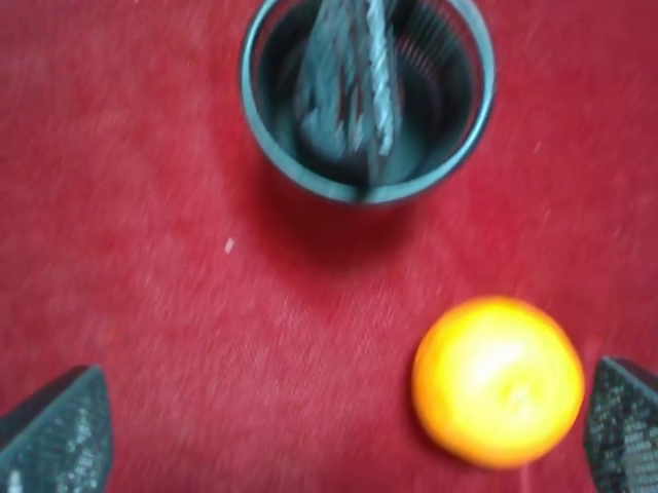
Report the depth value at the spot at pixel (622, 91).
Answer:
about 31.2 centimetres
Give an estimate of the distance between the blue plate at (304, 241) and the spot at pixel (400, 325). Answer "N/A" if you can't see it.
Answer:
N/A
